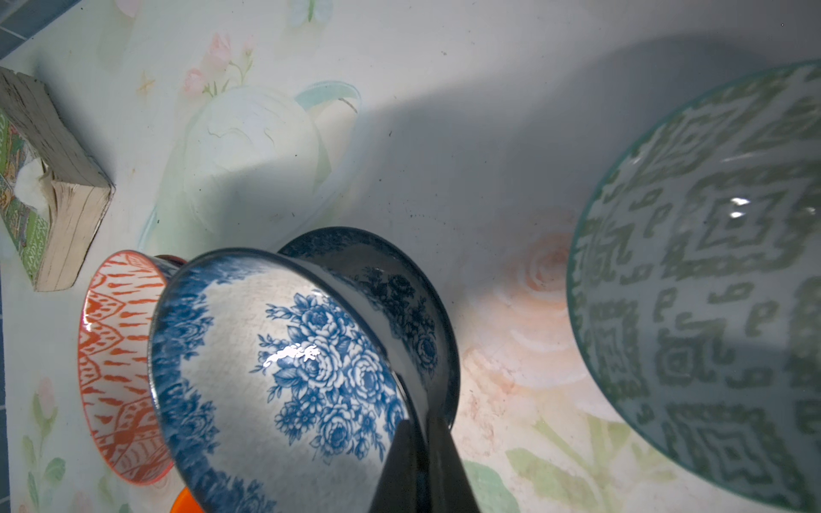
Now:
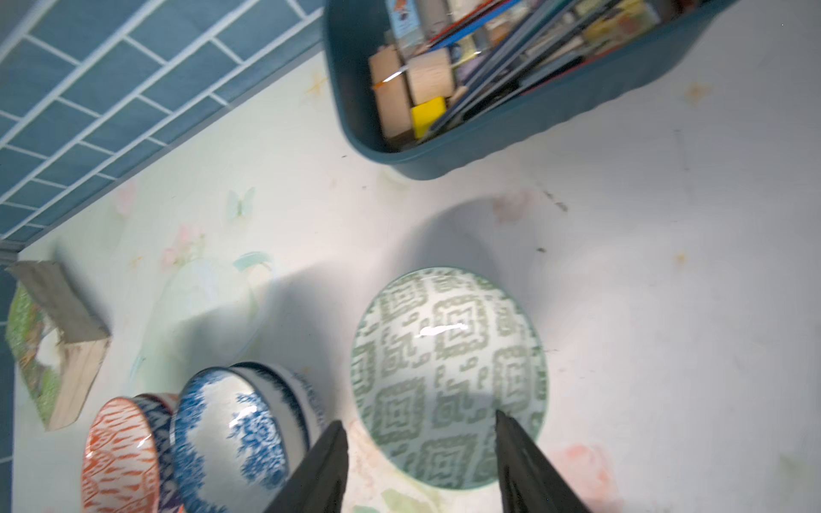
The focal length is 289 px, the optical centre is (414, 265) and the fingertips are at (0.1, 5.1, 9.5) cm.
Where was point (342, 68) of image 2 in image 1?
out of view
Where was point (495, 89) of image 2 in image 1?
out of view
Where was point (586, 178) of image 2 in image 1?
out of view
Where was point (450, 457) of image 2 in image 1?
[734, 442]
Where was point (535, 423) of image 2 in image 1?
out of view
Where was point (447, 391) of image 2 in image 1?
[676, 330]
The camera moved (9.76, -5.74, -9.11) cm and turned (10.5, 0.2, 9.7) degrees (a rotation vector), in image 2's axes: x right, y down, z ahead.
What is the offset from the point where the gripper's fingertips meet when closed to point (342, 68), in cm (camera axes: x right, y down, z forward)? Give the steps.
In image 1: out of view, so can't triangulate
Estimated depth ≈ 22.1 cm
Right of the camera ≈ -5.5 cm
Down from the camera ≈ -14.1 cm
From the fingertips = (right, down, depth) - fingertips = (-5.5, -14.1, 22.1) - (0.1, 5.1, 9.5) = (-5.6, -19.2, 12.6) cm
If I closed now, would that point be between the fingertips? no
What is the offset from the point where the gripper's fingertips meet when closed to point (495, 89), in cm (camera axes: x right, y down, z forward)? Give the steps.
In image 1: out of view, so can't triangulate
Estimated depth ≈ 20.8 cm
Right of the camera ≈ 5.8 cm
Down from the camera ≈ -11.9 cm
From the fingertips = (right, down, depth) - fingertips = (5.8, -11.9, 20.8) - (0.1, 5.1, 9.5) = (5.7, -17.0, 11.3) cm
If I closed now, would that point be between the fingertips? no
